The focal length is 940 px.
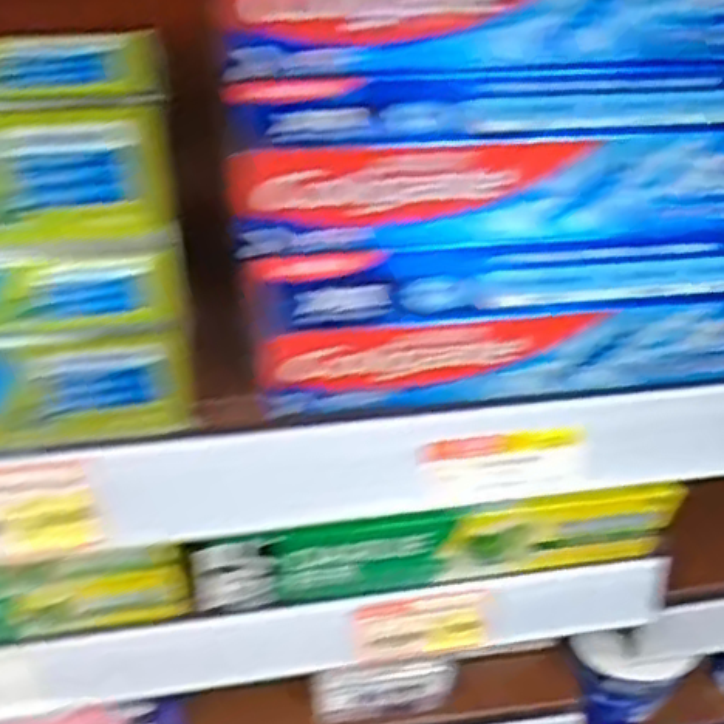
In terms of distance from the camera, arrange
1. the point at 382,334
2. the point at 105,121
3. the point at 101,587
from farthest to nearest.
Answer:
1. the point at 101,587
2. the point at 382,334
3. the point at 105,121

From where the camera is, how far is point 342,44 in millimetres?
326

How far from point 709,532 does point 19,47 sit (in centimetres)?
100.3

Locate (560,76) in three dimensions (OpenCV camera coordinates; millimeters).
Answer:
(71, -101, 350)

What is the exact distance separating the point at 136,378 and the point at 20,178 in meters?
0.072

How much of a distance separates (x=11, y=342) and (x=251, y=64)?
0.122 m

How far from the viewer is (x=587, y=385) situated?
0.371 metres

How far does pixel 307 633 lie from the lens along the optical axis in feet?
1.567

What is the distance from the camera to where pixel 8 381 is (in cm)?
30.9

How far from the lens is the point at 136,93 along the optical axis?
0.976ft

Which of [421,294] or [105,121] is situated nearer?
[105,121]

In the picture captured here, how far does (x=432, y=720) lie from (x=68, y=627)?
28.2cm

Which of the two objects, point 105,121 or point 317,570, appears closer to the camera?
point 105,121

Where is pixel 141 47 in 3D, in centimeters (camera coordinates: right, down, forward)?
(-7.0, -9.9, 31.0)

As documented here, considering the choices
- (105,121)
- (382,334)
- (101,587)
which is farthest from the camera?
(101,587)

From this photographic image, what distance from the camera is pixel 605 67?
35.2 cm

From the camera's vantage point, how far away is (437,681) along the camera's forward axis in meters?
0.586

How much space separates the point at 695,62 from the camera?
35.5 centimetres

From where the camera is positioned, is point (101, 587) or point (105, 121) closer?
point (105, 121)

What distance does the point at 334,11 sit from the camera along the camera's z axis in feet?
1.045

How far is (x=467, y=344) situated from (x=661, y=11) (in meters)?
0.134

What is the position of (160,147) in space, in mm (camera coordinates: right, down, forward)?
(-64, -68, 308)
